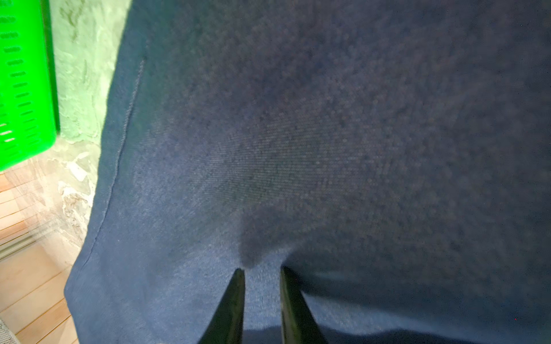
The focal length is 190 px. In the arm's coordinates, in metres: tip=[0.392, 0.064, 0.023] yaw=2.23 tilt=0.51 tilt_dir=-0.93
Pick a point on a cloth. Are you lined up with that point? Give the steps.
Cloth: pixel (265, 128)
Spot straight below the gripper: (260, 277)
Gap right in the picture ≈ -0.002 m
Gap up in the picture ≈ 0.067 m
Picture right, in the arm's axes = (cos(yaw), sin(yaw)) = (cos(2.23), sin(2.23)) = (-0.612, 0.790)
Picture up, in the arm's axes = (-sin(yaw), cos(yaw)) = (-0.790, -0.612)
Move = gap right × picture right + gap up × picture up = -0.002 × (-0.612, 0.790) + 0.067 × (-0.790, -0.612) = (-0.052, -0.043) m
Target = tip + move = (0.392, 0.064) + (-0.052, -0.043) = (0.340, 0.021) m
Length of the move = √((-0.052)² + (-0.043)²) = 0.067 m
Lined up (within 0.02 m)? 0.067 ≥ 0.02, so no
